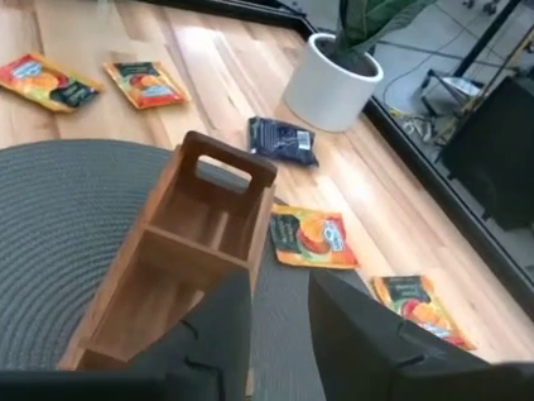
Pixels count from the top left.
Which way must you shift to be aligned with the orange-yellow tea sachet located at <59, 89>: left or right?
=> left
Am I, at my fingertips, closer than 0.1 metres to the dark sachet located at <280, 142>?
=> Nope
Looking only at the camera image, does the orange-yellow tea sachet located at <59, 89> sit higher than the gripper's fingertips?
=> Yep
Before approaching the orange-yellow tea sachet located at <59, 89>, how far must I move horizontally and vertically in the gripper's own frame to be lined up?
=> Left: 0.176 metres, then up: 0.034 metres
